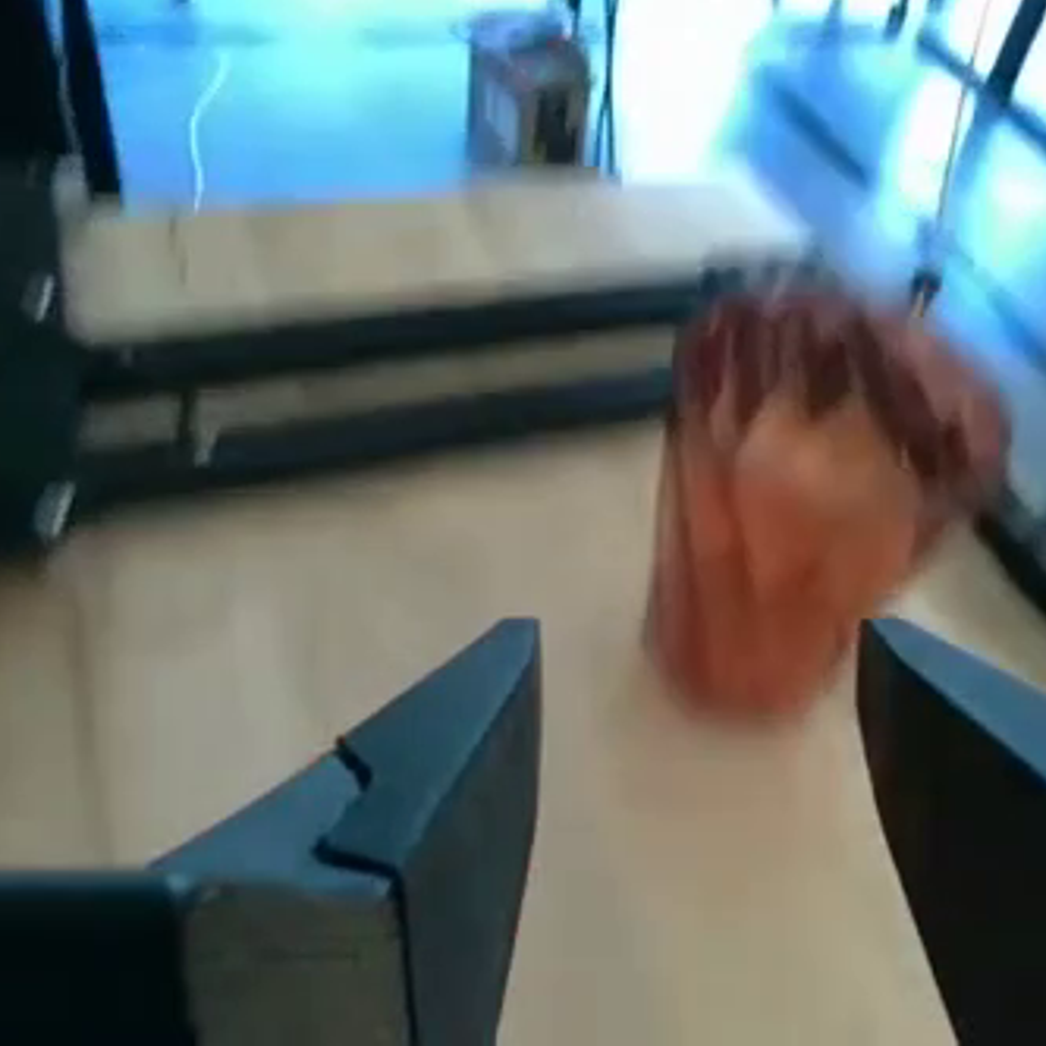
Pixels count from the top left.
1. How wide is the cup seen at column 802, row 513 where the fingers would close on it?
about 8.3 cm
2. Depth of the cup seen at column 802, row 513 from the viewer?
about 26.1 cm
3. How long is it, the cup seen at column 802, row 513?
about 13.3 cm
